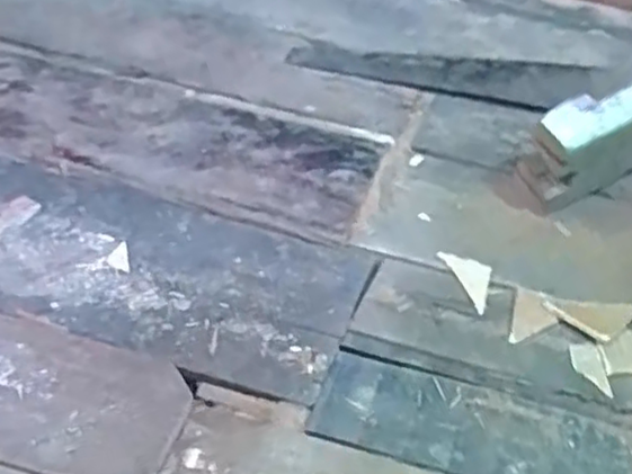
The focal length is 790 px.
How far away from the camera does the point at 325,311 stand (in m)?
0.800

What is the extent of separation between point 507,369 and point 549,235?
19.4cm

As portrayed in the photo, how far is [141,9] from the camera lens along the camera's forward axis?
117.1 centimetres

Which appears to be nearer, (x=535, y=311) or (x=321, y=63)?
(x=535, y=311)

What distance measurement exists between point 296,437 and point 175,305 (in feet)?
0.612

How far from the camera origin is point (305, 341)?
2.534 feet

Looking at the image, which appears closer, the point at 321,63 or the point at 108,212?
the point at 108,212

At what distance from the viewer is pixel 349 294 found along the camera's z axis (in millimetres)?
814

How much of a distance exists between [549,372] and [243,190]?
1.268 feet

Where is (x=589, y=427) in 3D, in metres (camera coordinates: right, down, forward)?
(0.252, 0.175, 0.703)

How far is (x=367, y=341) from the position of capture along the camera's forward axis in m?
0.767

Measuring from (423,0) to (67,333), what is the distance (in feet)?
2.369

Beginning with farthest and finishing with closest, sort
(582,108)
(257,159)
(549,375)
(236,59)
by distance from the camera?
(236,59), (257,159), (582,108), (549,375)

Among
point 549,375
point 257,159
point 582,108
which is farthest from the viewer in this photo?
point 257,159

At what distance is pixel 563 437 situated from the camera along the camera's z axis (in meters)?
0.699

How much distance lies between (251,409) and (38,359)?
19.8 cm

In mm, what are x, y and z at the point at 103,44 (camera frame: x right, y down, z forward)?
(-275, -248, 1086)

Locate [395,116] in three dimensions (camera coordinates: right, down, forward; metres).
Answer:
(0.101, -0.150, 1.005)

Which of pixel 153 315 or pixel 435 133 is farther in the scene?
pixel 435 133

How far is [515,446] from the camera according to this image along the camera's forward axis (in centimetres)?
68.8

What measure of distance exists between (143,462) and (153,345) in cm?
12.9

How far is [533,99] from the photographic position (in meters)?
1.018

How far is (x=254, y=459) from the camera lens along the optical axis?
688 mm
